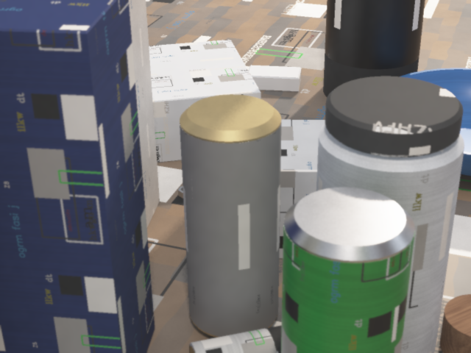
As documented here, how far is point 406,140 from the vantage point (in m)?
0.36

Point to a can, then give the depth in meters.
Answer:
(232, 212), 0.411 meters

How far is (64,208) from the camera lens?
355 mm

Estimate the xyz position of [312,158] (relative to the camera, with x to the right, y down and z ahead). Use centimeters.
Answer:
(4.9, -1.1, 50.8)

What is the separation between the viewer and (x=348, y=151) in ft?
1.22

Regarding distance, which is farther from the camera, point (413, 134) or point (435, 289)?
point (435, 289)

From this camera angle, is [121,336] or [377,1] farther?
[377,1]

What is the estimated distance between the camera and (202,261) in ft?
1.42

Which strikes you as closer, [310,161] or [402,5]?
[310,161]

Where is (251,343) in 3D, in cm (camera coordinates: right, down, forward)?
(0.8, 8.5, 40.7)

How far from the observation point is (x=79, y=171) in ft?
1.13

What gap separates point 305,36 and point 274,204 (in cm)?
52.0

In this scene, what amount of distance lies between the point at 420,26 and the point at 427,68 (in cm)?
11.2

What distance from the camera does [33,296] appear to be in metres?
0.38

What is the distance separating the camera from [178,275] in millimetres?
514

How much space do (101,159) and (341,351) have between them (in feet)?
0.42

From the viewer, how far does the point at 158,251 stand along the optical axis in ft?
1.76

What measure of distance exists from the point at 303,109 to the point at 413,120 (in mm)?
376
